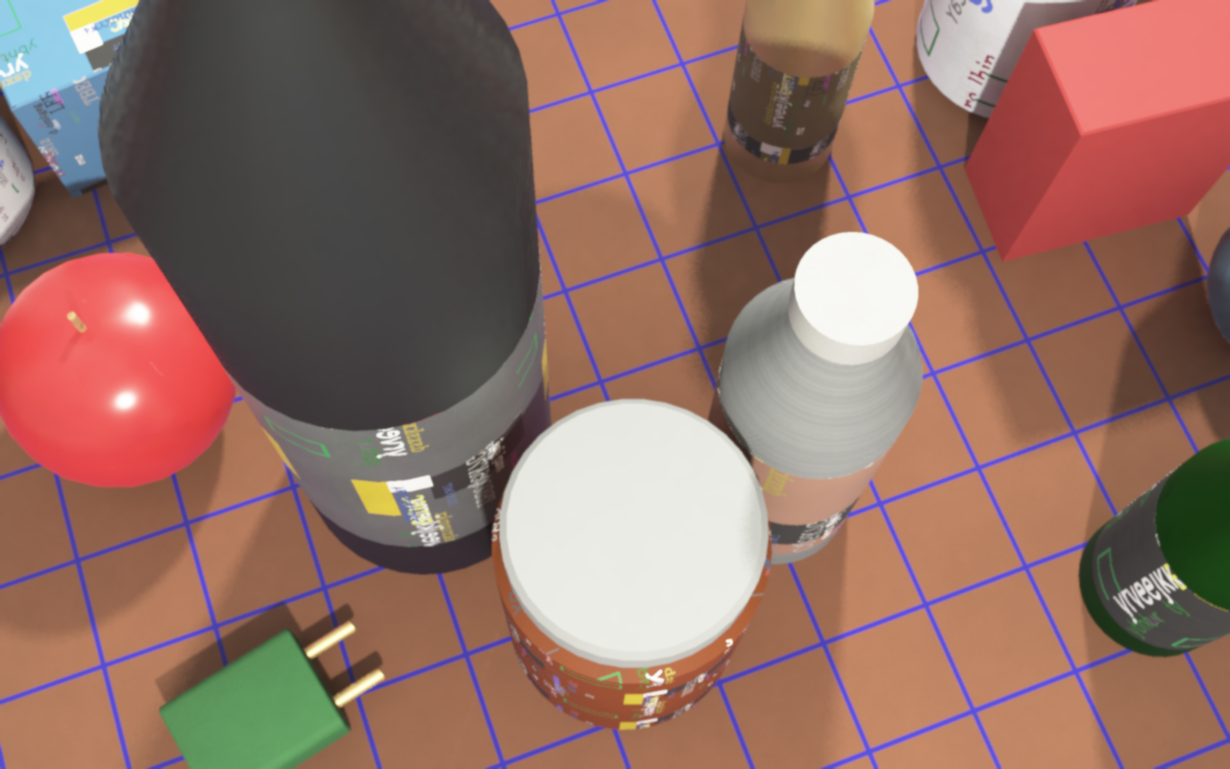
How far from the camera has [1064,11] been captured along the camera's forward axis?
492mm

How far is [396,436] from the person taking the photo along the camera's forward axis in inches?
14.19

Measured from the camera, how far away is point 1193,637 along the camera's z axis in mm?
460

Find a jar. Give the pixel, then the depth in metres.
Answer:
(629, 560), 0.377 metres

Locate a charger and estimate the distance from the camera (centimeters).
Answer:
(263, 707), 46.3 centimeters

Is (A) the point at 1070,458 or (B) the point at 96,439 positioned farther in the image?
(A) the point at 1070,458

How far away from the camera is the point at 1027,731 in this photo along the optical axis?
48.4 centimetres

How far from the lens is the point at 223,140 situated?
25.8 cm

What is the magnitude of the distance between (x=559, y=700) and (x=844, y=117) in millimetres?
256

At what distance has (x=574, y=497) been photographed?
382 millimetres

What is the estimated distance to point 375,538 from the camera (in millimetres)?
458

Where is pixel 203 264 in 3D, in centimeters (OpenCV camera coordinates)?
(-8.0, -2.3, 27.9)

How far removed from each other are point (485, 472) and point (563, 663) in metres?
0.06

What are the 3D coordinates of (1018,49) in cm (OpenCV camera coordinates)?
(14.4, -12.0, 51.7)

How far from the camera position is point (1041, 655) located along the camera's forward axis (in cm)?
49.3

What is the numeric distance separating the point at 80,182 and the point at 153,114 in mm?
299

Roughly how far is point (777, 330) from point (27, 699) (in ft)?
0.94

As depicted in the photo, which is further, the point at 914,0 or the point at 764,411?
the point at 914,0

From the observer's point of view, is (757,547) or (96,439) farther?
(96,439)
